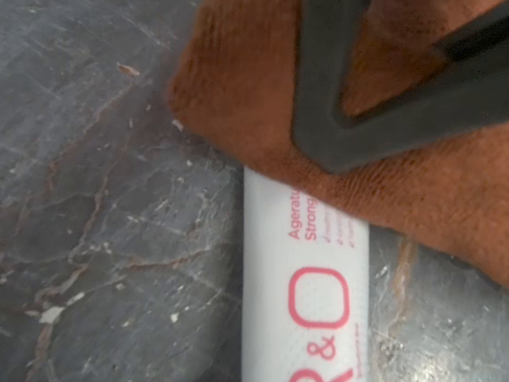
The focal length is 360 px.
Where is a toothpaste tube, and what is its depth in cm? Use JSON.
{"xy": [305, 338], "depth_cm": 8.1}
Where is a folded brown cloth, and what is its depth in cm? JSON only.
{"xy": [481, 214], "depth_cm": 8.5}
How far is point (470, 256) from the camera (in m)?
0.094
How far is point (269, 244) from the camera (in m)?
0.091
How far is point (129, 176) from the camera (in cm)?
11.1
